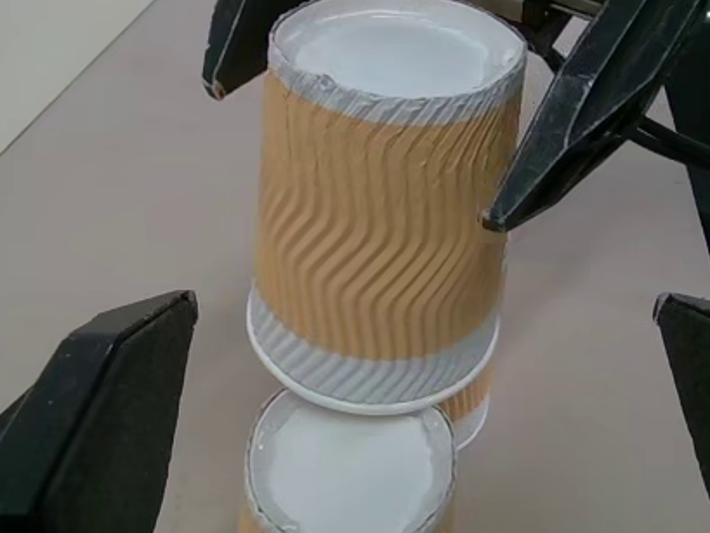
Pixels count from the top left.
Depth-wise, which is further back, the point at [262, 434] or the top cup at pixel [387, 202]?
=> the point at [262, 434]
Depth-wise, which is further back, the point at [266, 304] or the point at [674, 0]?
=> the point at [266, 304]
Depth-wise, which is further back, the point at [610, 129] or the point at [688, 339]?
=> the point at [610, 129]
